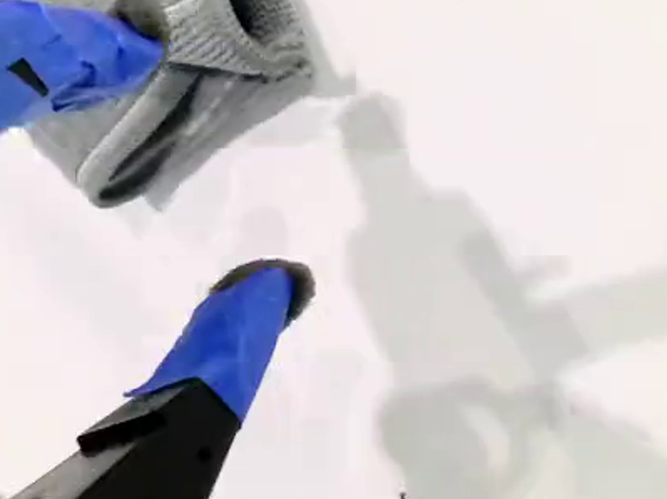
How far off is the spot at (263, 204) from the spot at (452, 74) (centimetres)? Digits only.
6.9
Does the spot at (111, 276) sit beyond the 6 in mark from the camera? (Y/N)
Y.
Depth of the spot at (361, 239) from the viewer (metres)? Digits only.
0.222
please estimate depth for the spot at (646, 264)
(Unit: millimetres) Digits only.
193
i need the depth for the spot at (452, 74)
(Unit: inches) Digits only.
7.9
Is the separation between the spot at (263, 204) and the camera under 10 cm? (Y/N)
N.
